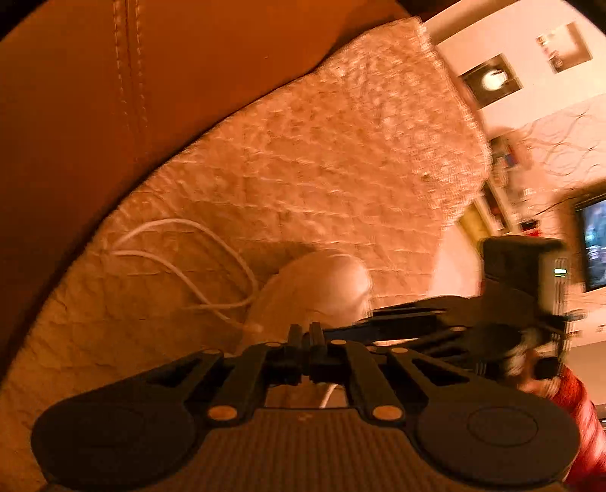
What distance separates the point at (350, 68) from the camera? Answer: About 0.514 metres
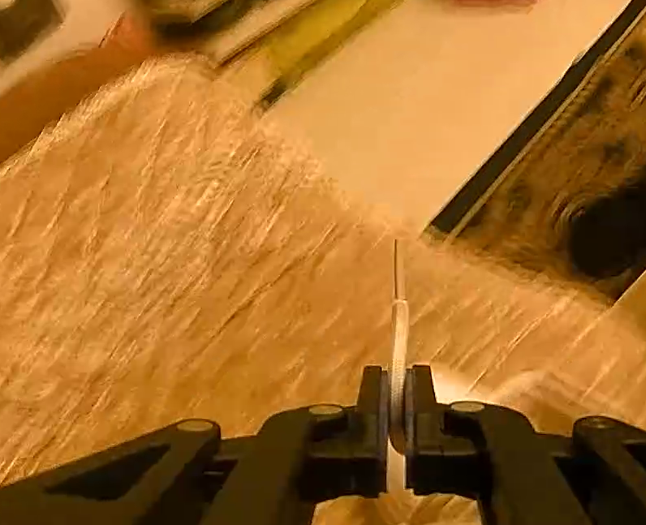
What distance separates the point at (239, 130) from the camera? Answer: About 0.689 metres
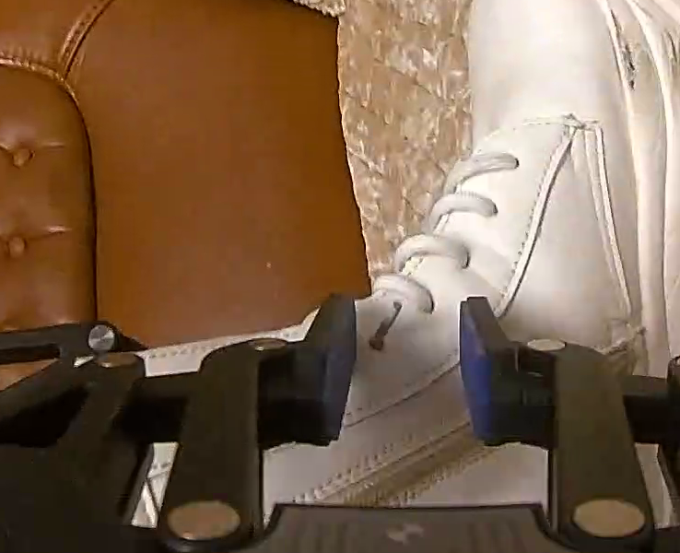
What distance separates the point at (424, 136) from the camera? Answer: About 0.479 metres
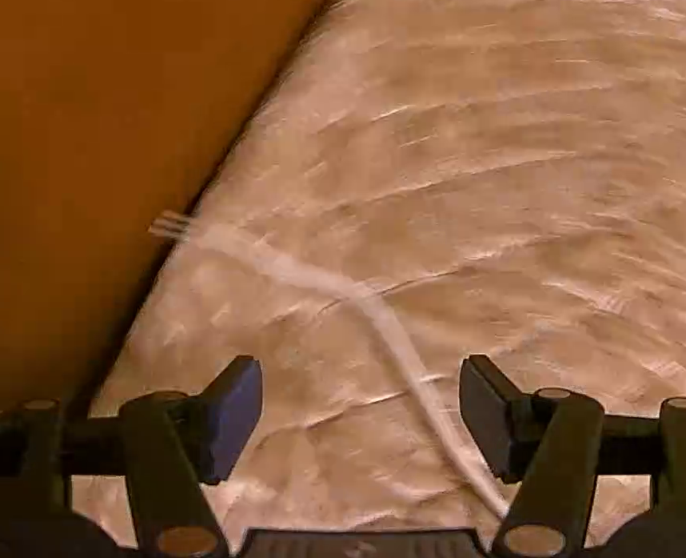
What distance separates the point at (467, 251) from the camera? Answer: About 0.256 metres
